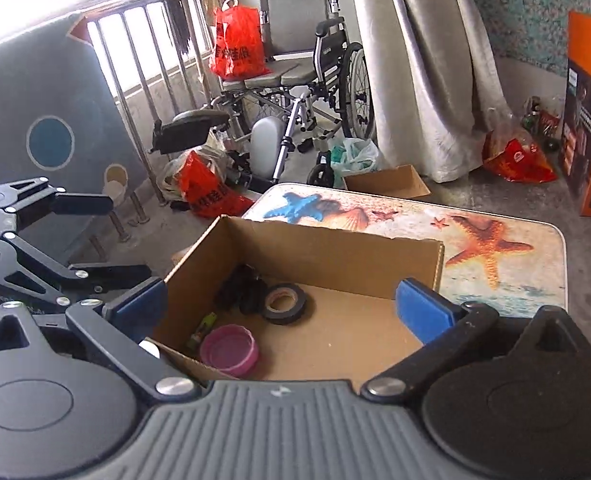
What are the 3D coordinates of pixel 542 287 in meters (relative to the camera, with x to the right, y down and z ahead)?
(0.386, 0.086, 0.464)

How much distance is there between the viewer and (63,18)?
1018mm

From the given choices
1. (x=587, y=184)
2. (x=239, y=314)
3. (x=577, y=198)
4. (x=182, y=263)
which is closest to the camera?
(x=182, y=263)

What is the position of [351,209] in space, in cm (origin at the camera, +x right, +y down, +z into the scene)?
(11.0, -5.8, 69.7)

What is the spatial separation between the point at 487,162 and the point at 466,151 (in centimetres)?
15.9

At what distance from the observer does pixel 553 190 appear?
128.2 cm

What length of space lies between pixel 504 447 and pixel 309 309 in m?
0.497

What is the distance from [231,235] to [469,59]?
1147 mm

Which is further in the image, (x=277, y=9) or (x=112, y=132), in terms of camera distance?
(x=277, y=9)

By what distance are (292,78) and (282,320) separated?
1.097 metres

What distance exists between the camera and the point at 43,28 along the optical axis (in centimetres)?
96.3

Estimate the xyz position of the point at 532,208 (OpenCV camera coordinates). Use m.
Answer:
(0.972, -0.098, 1.238)

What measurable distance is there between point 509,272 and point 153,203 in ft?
5.592

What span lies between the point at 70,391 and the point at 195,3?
7.028ft

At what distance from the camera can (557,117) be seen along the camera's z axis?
1.463 meters

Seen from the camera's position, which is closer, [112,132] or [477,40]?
[477,40]

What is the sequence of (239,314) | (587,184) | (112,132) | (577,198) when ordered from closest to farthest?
(239,314) → (587,184) → (577,198) → (112,132)

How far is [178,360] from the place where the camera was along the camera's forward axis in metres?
0.391

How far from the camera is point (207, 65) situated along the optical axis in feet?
6.160

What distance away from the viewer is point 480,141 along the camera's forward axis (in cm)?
137.6

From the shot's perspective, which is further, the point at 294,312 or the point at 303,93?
the point at 303,93

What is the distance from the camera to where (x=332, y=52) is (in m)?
1.427

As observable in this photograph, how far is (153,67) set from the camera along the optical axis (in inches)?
62.41
